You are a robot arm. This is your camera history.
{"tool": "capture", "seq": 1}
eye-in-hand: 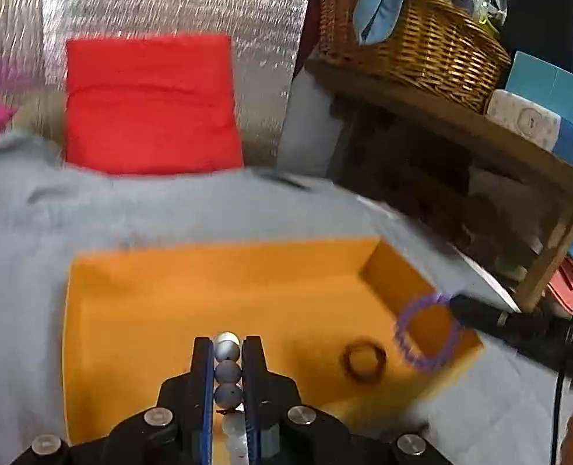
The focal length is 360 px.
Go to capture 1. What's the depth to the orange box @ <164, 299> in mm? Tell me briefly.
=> Roughly 349 mm from the viewpoint.
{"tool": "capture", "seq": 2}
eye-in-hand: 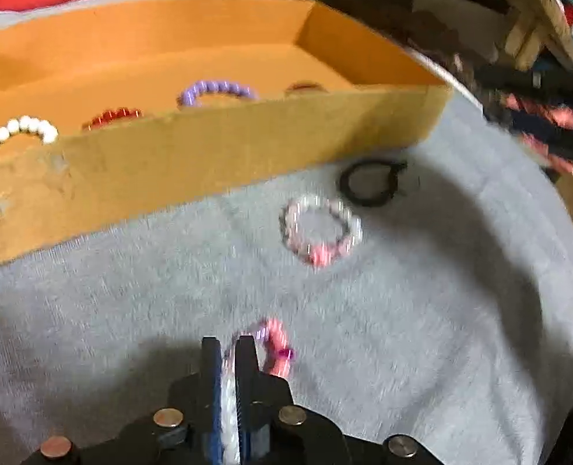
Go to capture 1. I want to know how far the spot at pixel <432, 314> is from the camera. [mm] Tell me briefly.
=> 376 mm from the camera.
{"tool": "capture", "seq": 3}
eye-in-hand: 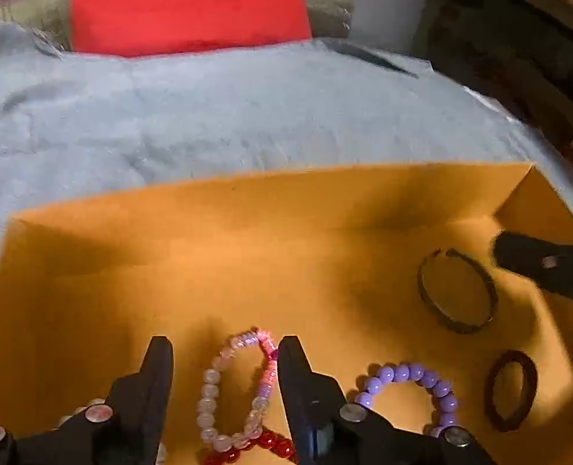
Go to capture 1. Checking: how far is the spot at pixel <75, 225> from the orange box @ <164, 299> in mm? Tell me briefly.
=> 196 mm or so.
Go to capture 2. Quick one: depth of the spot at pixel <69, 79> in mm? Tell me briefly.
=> Depth: 245 mm.
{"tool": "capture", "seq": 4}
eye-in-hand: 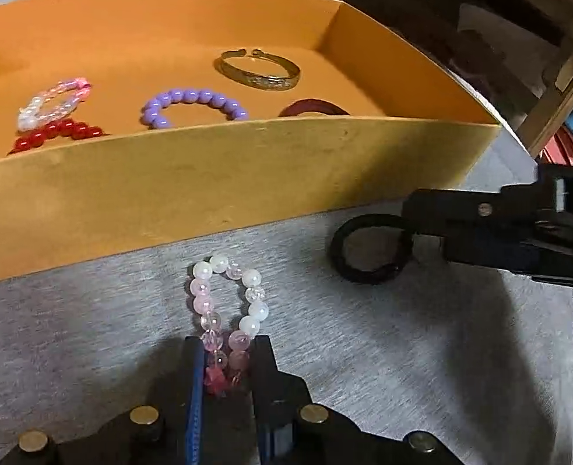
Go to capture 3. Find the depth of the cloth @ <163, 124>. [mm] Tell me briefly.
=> 303 mm.
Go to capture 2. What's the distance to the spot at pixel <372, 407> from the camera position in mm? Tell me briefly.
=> Approximately 147 mm.
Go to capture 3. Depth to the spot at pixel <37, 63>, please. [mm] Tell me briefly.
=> 316 mm or so.
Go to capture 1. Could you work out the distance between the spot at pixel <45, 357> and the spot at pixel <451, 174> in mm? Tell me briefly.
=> 1021 mm or so.
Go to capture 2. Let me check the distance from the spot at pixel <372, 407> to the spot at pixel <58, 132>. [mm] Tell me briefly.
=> Somewhere around 249 mm.
